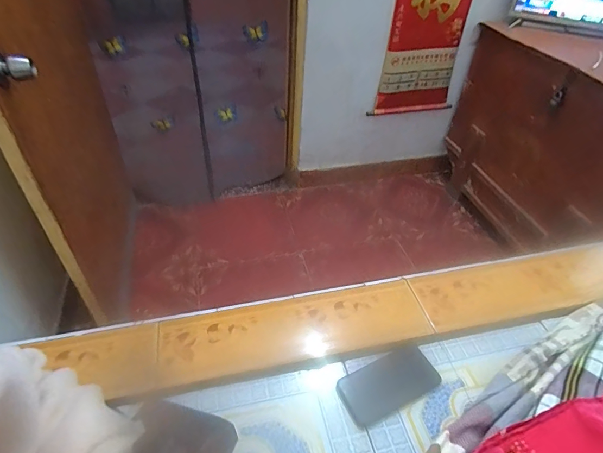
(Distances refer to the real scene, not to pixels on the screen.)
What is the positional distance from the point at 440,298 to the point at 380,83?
1.57m

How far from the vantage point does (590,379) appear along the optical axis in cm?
67.4

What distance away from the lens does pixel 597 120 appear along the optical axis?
5.095 ft

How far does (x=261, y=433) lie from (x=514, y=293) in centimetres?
57.9

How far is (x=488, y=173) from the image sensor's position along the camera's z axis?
7.057ft

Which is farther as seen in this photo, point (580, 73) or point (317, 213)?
point (317, 213)

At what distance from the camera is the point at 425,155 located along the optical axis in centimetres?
250.3

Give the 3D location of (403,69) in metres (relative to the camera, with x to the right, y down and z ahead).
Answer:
(0.538, -0.836, 2.047)

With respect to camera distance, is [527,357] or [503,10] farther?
[503,10]

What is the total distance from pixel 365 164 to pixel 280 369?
6.410ft

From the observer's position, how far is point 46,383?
314 mm

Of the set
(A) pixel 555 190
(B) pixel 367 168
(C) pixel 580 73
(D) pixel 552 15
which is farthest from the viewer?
(B) pixel 367 168

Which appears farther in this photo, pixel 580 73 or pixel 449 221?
pixel 449 221

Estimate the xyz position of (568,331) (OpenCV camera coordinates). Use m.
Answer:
(0.502, 0.196, 0.753)

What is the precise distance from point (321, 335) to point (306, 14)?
1.62 metres

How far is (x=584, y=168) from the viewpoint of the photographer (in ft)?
5.32

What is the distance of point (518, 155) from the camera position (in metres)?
1.92

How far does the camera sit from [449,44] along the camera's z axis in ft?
6.72

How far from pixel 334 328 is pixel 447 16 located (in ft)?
6.09

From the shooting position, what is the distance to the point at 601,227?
1.53m

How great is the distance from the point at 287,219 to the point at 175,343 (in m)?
1.47

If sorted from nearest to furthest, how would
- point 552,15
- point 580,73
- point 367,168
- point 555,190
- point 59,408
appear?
point 59,408 < point 580,73 < point 555,190 < point 552,15 < point 367,168

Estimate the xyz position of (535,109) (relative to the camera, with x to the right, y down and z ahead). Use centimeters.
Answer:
(105.7, -53.0, 177.4)
